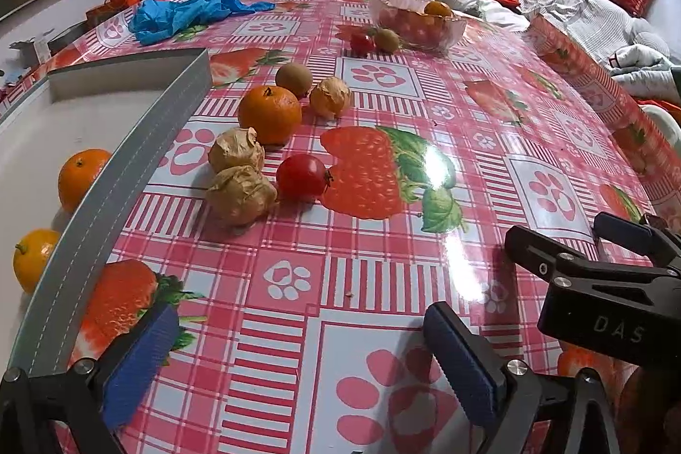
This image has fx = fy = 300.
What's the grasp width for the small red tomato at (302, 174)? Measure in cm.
About 2.5 centimeters
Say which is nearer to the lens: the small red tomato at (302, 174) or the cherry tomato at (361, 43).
The small red tomato
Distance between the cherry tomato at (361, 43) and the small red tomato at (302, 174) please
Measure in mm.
About 202 millimeters
